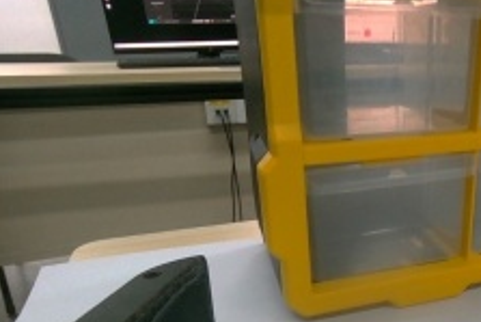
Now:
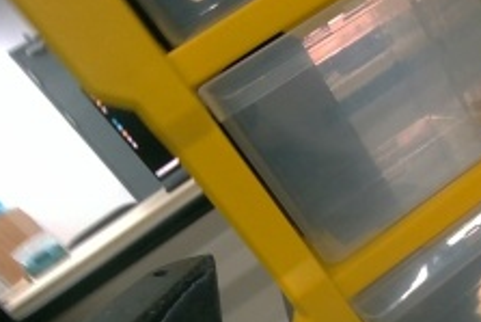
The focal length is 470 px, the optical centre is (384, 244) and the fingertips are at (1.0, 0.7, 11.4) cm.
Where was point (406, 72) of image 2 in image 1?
[400, 86]
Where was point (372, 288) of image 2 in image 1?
[320, 168]
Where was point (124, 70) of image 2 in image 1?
out of view
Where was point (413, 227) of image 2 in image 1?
[363, 146]
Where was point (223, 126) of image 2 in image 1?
[295, 16]
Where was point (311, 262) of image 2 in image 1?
[297, 127]
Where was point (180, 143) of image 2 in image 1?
[267, 10]
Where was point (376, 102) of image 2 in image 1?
[369, 88]
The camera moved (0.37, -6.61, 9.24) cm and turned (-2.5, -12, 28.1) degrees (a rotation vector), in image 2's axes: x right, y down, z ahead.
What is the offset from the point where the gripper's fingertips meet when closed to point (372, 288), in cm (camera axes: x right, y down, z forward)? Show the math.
Same point in image 1: (320, 168)
Lens distortion: small
Without the rotation = (320, 168) rotated by (2.5, 12, -28.1) degrees = (382, 164)
Shift in y = 164 − 288 = -124 px
Pixels from centre = 164 − 244 = -80 px
Depth = (focal length × move down − pixels from centre × move ahead) / shift = (470 × (-6.61) − (-80) × 9.24) / (-124) = (-3106.7 − (-739.2)) / (-124) = -2367.5 / (-124) = 19.1 cm
Right of the camera = (x − centre x) × depth / focal length = (372 − 384) × 19.1 / 470 = -0.5 cm
Down from the camera = (y − centre y) × depth / focal length = (288 − 244) × 19.1 / 470 = 1.8 cm
Offset = (right, down, depth) − fingertips = (-0.5, 1.8, 19.1) − (1.0, 0.7, 11.4) = (-1.5, 1.1, 7.7) cm
Is that point where the fingertips would close? no
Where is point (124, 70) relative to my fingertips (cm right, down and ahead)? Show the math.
Same point in image 1: out of view, so can't triangulate
Depth by eye ≈ 14.1 cm
Right of the camera = (x − centre x) × depth / focal length = (124 − 384) × 14.1 / 470 = -7.8 cm
Down from the camera = (y − centre y) × depth / focal length = (70 − 244) × 14.1 / 470 = -5.2 cm
Offset = (right, down, depth) − fingertips = (-7.8, -5.2, 14.1) − (1.0, 0.7, 11.4) = (-8.8, -5.9, 2.7) cm
Is that point where the fingertips would close? no
